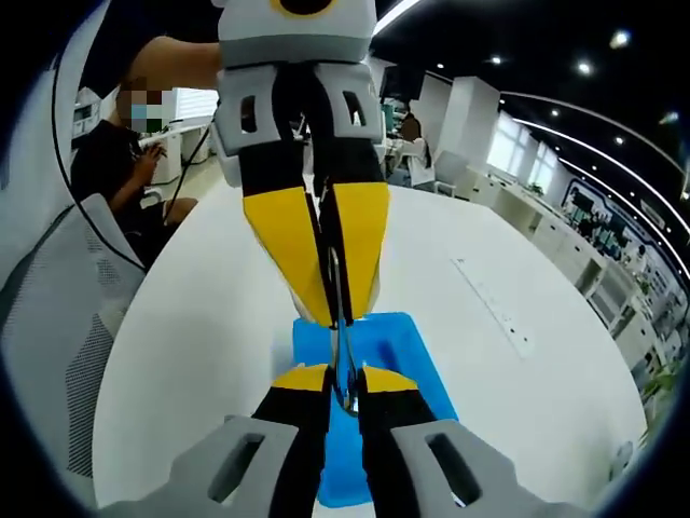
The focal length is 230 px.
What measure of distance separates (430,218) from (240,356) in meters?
0.605

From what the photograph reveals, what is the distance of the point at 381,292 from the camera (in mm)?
336

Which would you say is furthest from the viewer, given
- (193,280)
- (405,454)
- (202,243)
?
(202,243)

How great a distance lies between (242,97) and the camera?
0.235 feet

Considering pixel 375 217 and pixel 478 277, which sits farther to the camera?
pixel 478 277

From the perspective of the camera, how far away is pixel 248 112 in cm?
7.4

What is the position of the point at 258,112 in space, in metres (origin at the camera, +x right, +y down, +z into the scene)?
(-0.036, -0.062, 0.073)

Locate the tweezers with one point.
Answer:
(340, 325)

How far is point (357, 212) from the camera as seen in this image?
75mm

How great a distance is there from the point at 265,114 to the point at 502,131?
5735mm

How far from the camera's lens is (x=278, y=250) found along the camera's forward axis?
0.226ft

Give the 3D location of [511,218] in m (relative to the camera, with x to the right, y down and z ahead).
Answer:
(2.242, -0.627, 2.484)

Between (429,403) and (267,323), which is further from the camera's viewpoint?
(267,323)

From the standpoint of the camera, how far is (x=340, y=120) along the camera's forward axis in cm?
8.1

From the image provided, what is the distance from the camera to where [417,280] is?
1.242ft

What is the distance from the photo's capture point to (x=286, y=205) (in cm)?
7.0

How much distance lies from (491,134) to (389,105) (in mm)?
3222

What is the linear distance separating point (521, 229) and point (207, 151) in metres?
5.409
